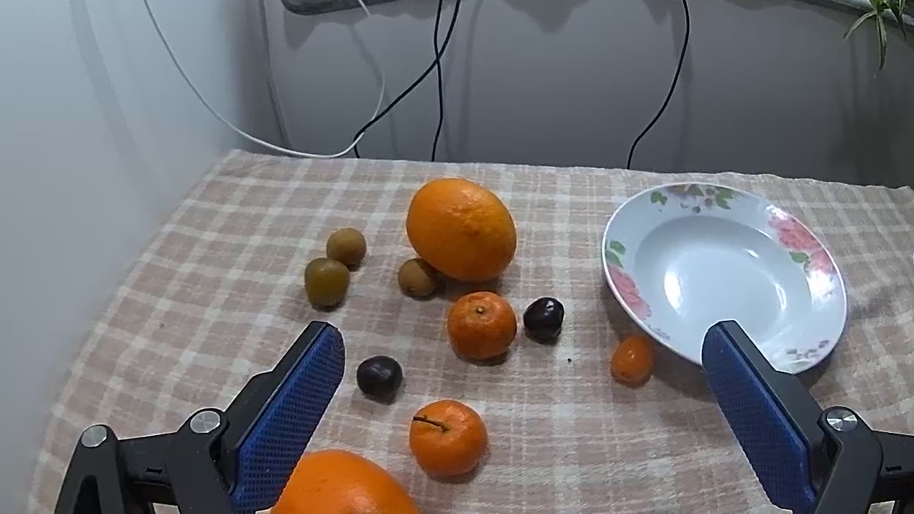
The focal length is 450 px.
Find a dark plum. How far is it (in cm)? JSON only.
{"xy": [542, 318], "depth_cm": 25.8}
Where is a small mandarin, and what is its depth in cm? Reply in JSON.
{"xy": [633, 358], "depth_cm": 23.4}
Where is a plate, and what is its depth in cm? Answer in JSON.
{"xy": [824, 297], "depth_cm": 25.7}
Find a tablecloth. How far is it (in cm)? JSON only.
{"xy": [607, 503], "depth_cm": 18.0}
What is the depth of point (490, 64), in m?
0.514
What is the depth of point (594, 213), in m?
0.365
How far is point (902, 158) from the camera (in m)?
0.569
